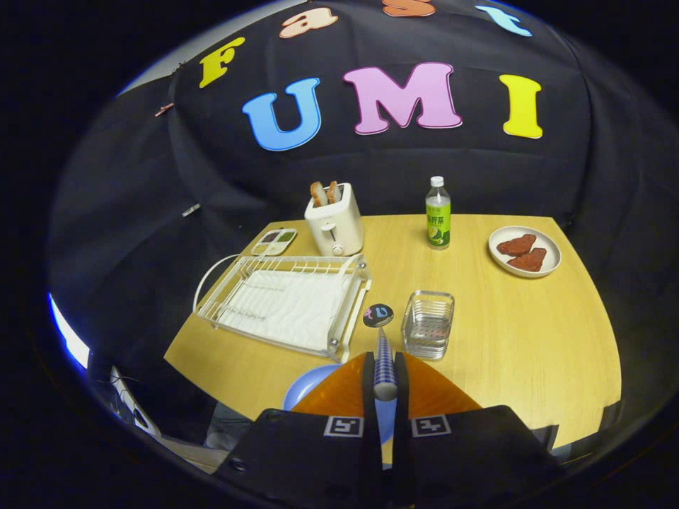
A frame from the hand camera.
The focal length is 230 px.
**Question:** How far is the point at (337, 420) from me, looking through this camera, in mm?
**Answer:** 63 millimeters

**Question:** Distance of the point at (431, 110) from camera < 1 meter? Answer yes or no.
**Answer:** yes

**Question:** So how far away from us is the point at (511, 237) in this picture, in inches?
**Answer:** 19.6 inches

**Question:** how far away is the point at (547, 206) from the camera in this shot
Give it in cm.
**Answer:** 61.7 centimeters

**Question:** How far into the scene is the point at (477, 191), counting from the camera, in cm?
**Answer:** 68.6 centimeters

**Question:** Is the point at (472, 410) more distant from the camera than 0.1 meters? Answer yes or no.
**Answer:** no

